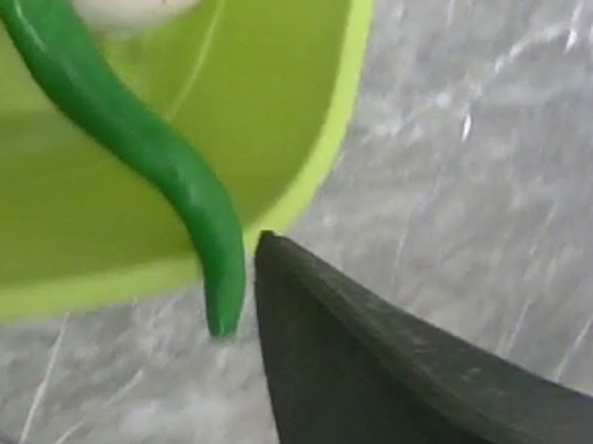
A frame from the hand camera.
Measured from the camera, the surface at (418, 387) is 4 inches away.
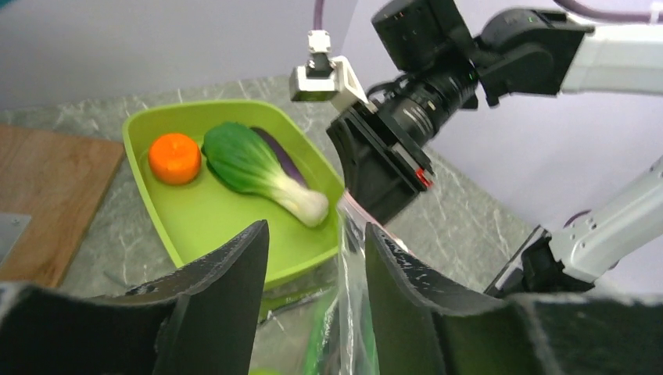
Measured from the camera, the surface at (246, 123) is 25 inches away.
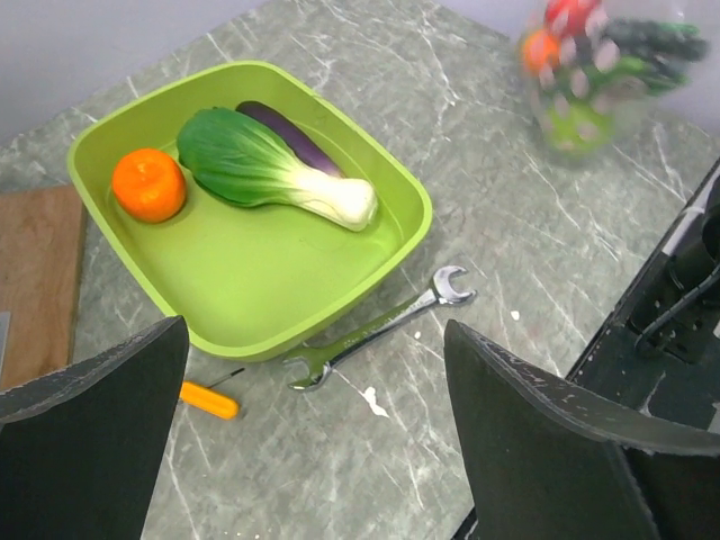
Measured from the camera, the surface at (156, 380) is 5 inches away.
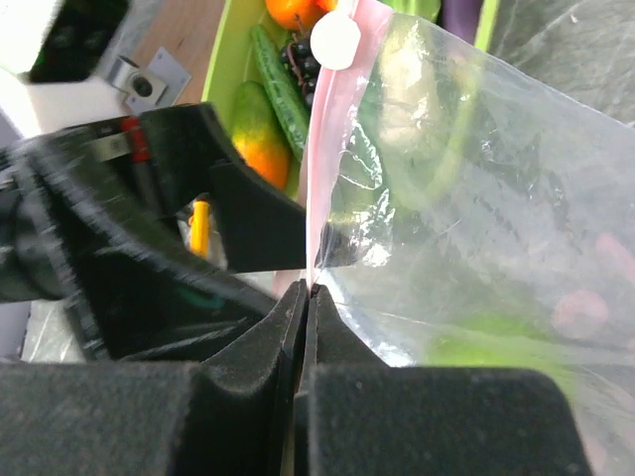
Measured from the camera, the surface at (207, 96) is 17 inches away.
